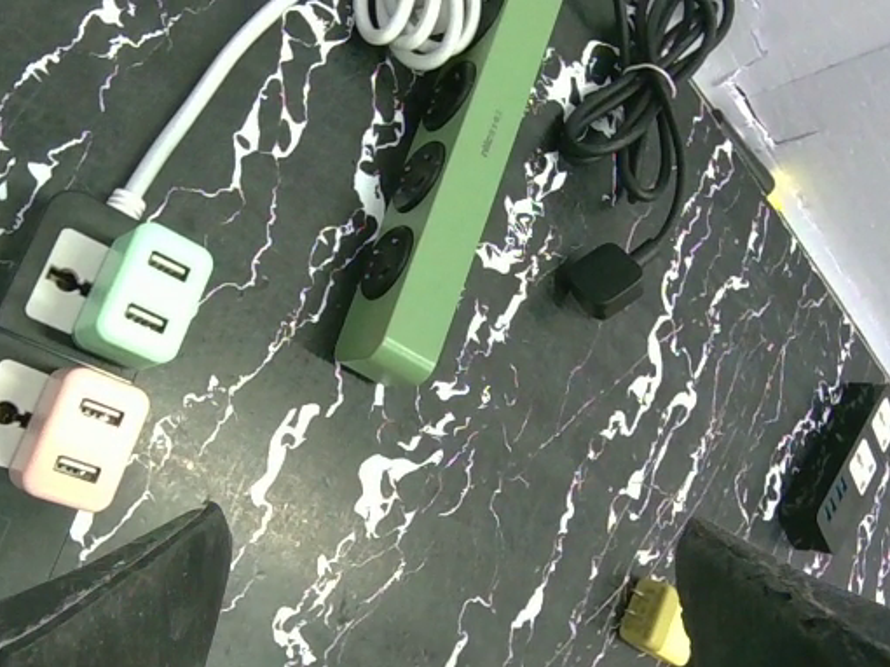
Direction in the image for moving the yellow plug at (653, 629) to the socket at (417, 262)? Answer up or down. up
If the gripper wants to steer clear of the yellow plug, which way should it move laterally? left
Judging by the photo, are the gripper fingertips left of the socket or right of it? right
